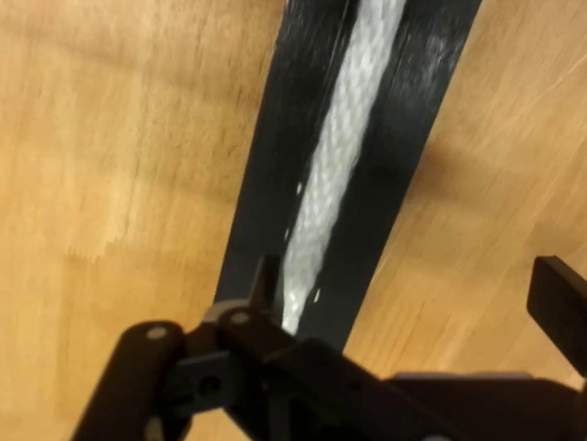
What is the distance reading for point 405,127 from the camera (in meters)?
0.179

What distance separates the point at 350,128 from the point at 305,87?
2.3cm

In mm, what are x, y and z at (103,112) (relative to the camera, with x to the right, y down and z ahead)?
(-99, -56, 248)

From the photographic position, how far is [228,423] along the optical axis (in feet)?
1.090

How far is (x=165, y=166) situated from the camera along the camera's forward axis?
0.843ft

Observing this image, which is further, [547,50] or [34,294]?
[34,294]

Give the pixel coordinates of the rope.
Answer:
[333, 151]

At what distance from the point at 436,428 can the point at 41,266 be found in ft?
0.917

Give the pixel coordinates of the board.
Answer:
(399, 151)

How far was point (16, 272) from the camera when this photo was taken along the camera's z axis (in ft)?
0.959

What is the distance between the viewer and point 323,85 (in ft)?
0.578

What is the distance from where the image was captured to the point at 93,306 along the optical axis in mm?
298

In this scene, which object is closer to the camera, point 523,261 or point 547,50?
point 547,50

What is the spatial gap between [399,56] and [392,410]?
134 mm

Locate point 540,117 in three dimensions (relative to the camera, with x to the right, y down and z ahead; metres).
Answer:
(0.126, -0.053, 0.228)

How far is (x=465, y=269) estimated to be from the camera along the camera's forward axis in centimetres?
26.5

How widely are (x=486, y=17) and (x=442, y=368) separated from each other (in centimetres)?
21.0

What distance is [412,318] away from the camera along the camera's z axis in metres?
0.281

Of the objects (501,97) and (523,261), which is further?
(523,261)
